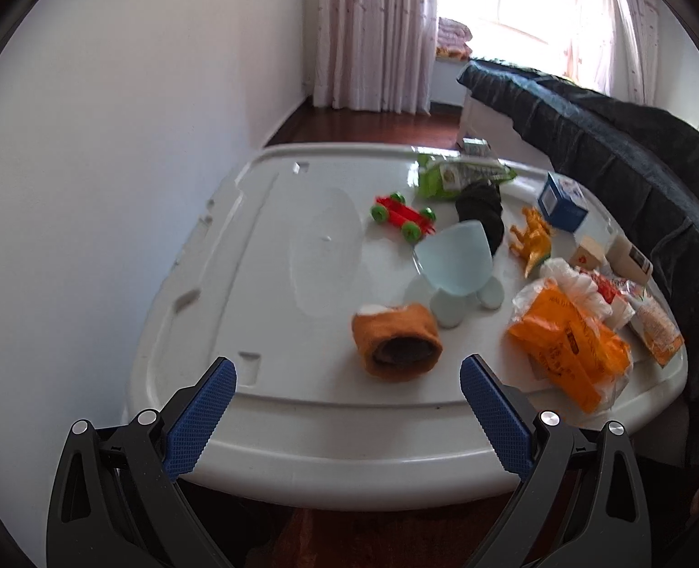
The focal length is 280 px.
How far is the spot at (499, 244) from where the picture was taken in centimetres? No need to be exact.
25 cm
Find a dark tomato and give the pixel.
I can't spot any dark tomato.
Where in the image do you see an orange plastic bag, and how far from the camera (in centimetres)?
(570, 347), 15 cm
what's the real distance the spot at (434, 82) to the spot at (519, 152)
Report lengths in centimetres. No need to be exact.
130 cm
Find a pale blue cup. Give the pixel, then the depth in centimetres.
(455, 261), 20 cm
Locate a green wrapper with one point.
(457, 179)
